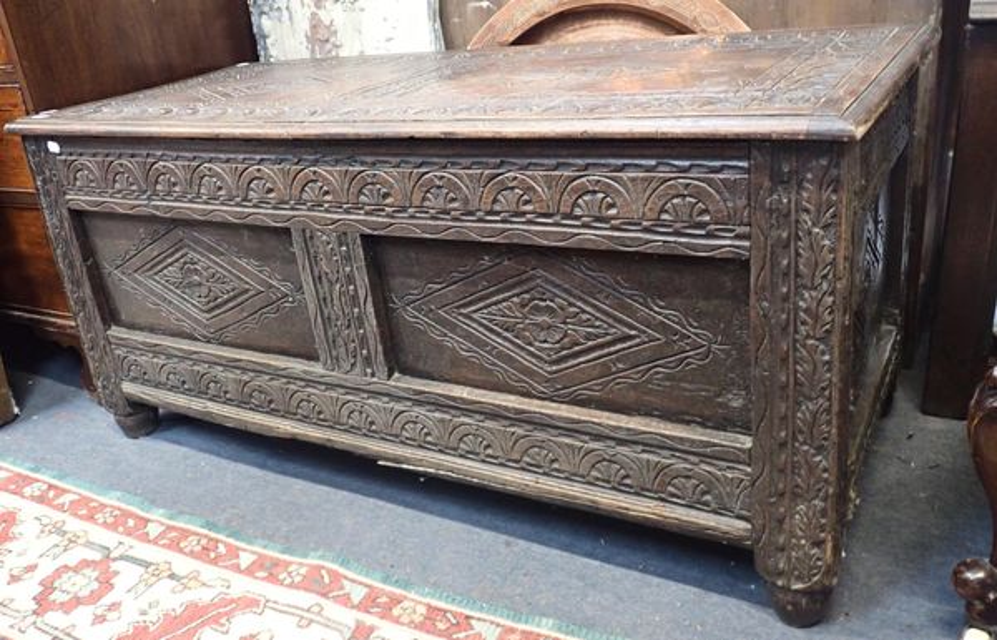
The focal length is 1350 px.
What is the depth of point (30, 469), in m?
2.31
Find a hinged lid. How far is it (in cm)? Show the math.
Pixel: (534, 92)
Edge pixels: (15, 125), (913, 65)
Span in the image = sqrt((913 - 15)**2 + (125 - 65)**2) = 900 px
True span ~ 121.3 cm
Depth = focal length * true span / span in the image = 1350 * 121.3 / 900 = 181.9 cm
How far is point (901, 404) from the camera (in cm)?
220.3
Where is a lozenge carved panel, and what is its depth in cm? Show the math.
Pixel: (574, 326)
Edge pixels: (387, 296), (746, 353)
Span in the image = sqrt((746 - 387)**2 + (353 - 296)**2) = 363 px
True span ~ 47.2 cm
Depth = focal length * true span / span in the image = 1350 * 47.2 / 363 = 175.5 cm
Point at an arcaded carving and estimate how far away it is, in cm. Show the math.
Pixel: (449, 192)
Edge pixels: (65, 177), (743, 206)
Span in the image = sqrt((743 - 65)**2 + (206 - 177)**2) = 679 px
True span ~ 86.2 cm
Depth = focal length * true span / span in the image = 1350 * 86.2 / 679 = 171.4 cm
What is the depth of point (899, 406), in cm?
219.8
